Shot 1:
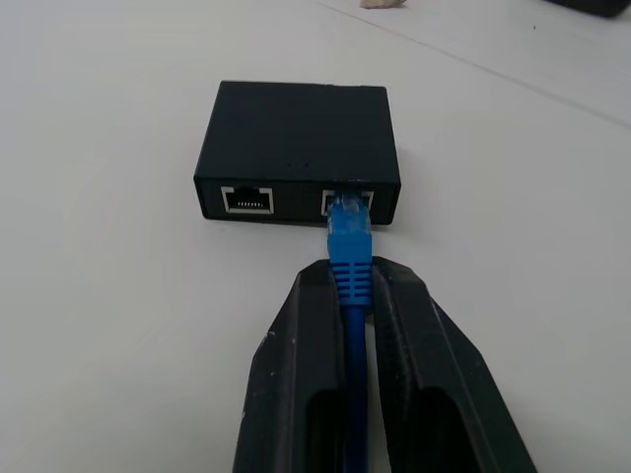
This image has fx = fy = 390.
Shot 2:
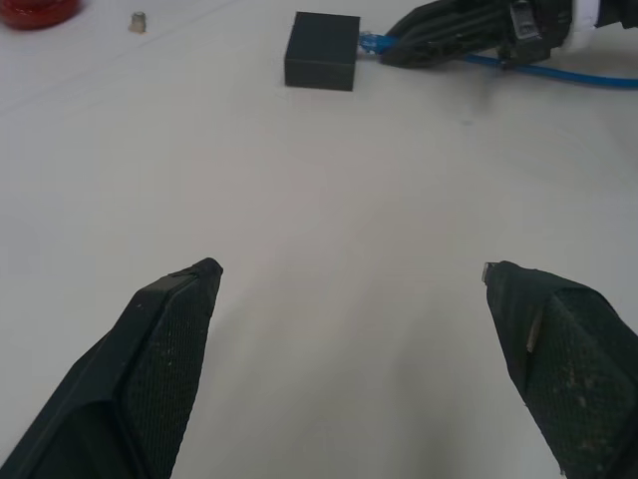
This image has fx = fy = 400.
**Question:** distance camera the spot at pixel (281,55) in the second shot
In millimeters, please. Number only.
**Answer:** 271

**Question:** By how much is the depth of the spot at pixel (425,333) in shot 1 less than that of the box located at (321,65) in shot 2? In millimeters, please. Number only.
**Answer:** 171

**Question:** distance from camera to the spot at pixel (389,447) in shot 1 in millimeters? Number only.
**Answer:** 69

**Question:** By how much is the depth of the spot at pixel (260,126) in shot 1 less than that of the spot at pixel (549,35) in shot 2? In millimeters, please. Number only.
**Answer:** 98

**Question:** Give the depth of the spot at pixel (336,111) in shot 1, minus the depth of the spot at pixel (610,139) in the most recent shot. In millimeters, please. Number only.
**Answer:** -98

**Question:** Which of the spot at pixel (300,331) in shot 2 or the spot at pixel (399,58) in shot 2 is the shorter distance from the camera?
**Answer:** spot at pixel (300,331) in shot 2

